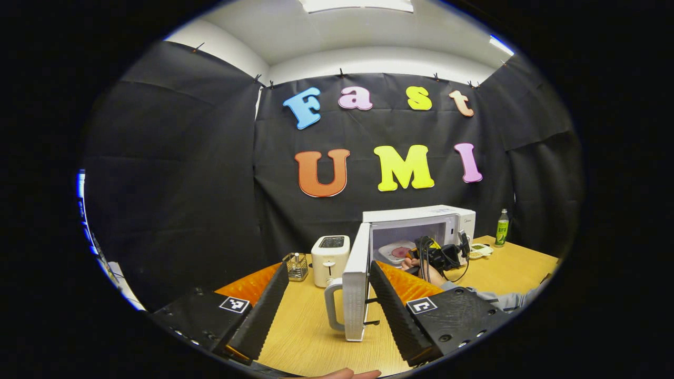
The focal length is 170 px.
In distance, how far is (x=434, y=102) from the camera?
86.5 centimetres

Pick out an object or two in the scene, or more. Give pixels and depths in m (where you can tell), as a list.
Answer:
- small dish (479, 250)
- white toaster (330, 258): 0.441 m
- small glass holder (296, 266)
- white plate (385, 253)
- green bottle (501, 227)
- white microwave (421, 216): 0.492 m

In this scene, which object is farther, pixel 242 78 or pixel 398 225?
pixel 242 78

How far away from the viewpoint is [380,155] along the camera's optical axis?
902 mm

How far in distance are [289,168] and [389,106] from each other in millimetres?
775

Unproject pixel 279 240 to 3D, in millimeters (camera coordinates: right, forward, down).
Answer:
(-317, 889, 315)

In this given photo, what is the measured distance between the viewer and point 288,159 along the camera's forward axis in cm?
91.7

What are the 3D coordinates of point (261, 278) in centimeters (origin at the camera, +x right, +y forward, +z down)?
(-5.7, 10.5, 7.6)

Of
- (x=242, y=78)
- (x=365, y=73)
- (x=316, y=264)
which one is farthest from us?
(x=365, y=73)

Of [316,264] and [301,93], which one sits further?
[301,93]

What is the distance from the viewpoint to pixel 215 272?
1.830 feet

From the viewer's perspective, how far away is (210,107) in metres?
0.585

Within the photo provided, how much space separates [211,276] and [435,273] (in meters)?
0.875

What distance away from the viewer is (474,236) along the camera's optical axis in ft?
2.475

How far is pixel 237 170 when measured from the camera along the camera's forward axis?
766 mm

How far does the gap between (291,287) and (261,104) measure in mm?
1210

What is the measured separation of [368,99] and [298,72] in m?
0.643

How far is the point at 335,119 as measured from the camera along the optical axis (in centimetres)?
94.1
